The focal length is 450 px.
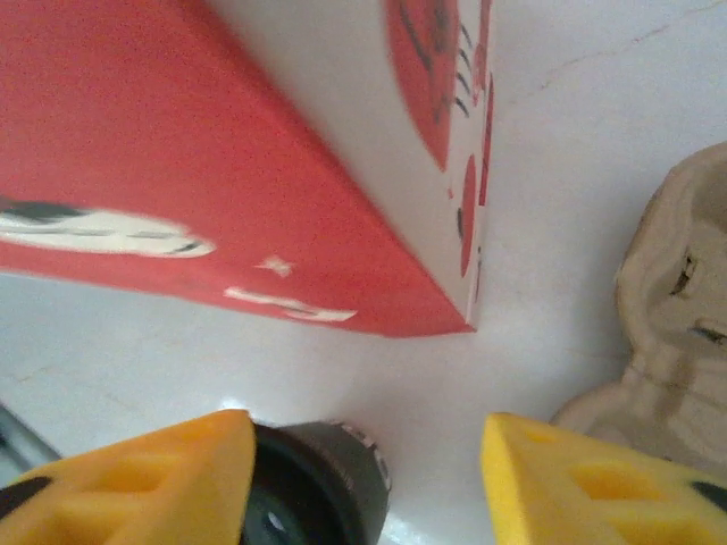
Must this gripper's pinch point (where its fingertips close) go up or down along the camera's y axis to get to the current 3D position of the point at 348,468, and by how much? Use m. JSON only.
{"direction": "down", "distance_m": 0.037}

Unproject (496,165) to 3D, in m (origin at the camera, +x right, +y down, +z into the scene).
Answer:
(0.078, -0.062, 0.255)

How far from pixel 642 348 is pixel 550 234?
86 millimetres

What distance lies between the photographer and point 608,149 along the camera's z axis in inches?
9.46

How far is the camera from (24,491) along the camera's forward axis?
61 mm

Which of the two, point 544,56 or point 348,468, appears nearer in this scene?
point 348,468

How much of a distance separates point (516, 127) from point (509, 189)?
0.037 metres

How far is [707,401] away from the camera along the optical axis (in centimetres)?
16.2

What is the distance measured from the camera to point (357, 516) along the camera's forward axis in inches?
5.49

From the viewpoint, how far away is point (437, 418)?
24.1cm

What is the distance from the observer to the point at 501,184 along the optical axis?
9.96 inches

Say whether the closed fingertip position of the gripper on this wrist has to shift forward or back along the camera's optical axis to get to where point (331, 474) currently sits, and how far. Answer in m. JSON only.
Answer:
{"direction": "forward", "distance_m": 0.048}

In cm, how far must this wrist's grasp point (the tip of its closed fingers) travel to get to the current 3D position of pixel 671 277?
16.5

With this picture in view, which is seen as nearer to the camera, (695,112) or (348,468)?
(348,468)

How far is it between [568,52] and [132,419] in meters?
0.353

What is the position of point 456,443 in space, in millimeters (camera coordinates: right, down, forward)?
(50, 91, 236)

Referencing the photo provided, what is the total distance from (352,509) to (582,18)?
0.282m

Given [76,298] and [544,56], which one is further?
[76,298]

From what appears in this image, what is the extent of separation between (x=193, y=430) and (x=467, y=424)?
0.186m

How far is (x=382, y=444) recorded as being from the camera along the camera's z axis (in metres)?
0.246

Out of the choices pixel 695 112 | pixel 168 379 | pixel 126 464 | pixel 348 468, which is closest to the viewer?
pixel 126 464

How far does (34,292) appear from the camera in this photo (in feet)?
1.096

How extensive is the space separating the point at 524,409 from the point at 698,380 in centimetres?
8.3

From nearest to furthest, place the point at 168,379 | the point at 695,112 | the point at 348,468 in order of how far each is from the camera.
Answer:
the point at 348,468 → the point at 695,112 → the point at 168,379

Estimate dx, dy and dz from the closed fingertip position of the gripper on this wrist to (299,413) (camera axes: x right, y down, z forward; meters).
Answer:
(-0.038, 0.049, 0.168)

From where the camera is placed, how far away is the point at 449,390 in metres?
0.242

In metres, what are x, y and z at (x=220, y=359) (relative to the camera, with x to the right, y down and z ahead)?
(-0.089, 0.055, 0.282)
